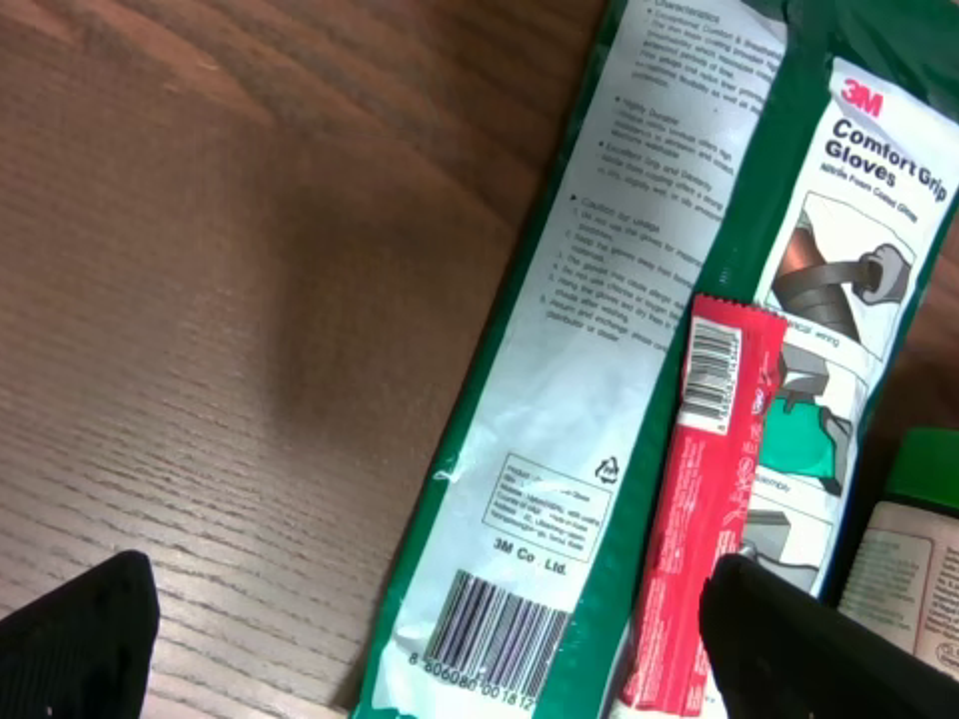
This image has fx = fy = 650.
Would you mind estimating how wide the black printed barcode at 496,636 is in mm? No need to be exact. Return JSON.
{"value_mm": 36}

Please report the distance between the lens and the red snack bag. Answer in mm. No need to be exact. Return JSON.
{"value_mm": 196}

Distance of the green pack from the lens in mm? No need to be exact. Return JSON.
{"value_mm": 200}

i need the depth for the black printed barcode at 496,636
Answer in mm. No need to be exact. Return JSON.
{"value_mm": 192}

